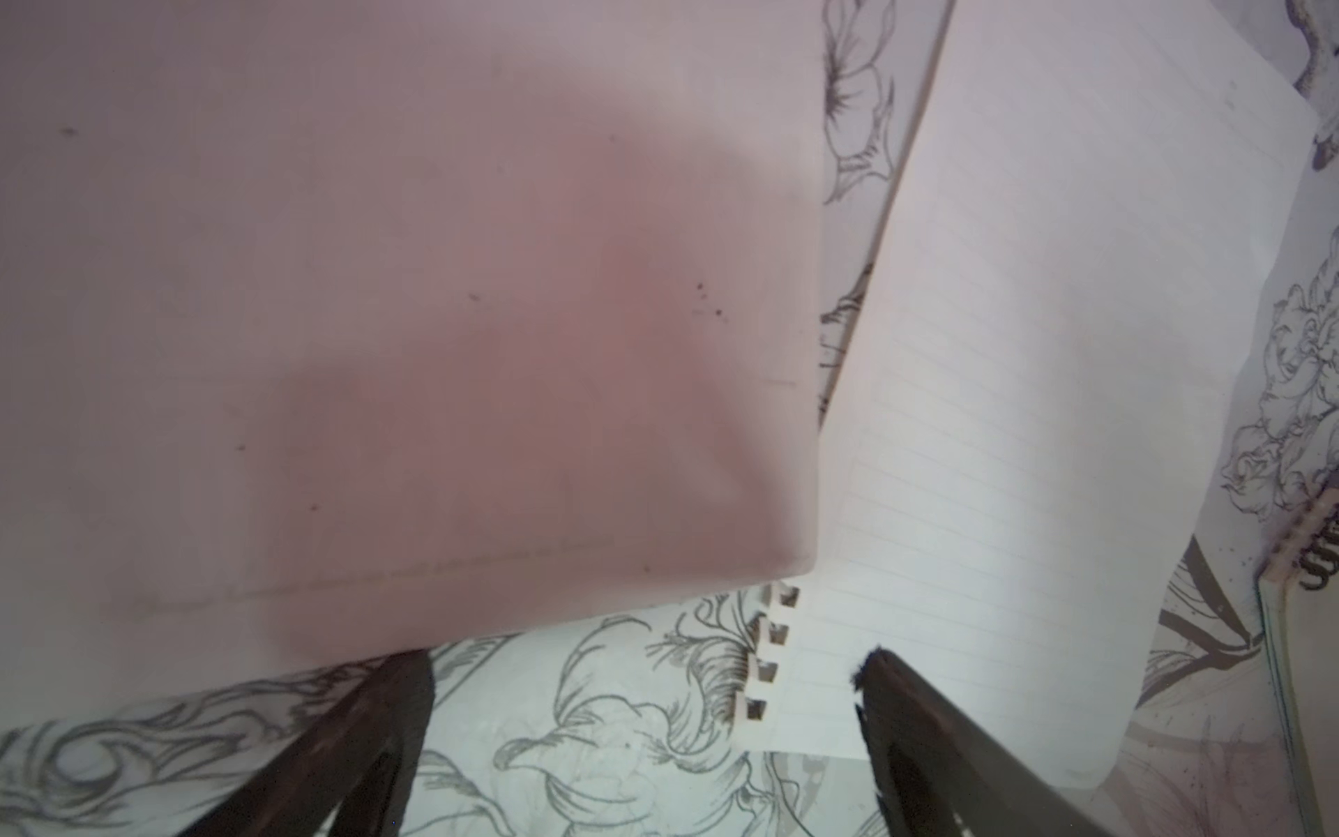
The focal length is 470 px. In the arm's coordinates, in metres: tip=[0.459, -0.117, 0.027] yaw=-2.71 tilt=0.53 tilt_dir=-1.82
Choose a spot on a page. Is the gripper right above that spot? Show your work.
Page: at (1085, 231)
Spot straight below the gripper: (626, 637)
Gap right in the image ~ 0.150 m
Gap up in the image ~ 0.099 m
Image right, in the arm's axes = (cos(yaw), sin(yaw)) = (cos(-2.71), sin(-2.71)) = (-0.908, -0.418)
Image up, in the arm's axes = (-sin(yaw), cos(yaw)) = (0.418, -0.908)
Move = gap right * image right + gap up * image up = 0.150 * (-0.908, -0.418) + 0.099 * (0.418, -0.908) = (-0.095, -0.153) m
Goal = tip + move = (0.459, -0.117) + (-0.095, -0.153) = (0.364, -0.270) m
Length of the move = sqrt((-0.095)**2 + (-0.153)**2) = 0.180 m
Lined up (within 0.02 m)? 0.180 >= 0.02, so no
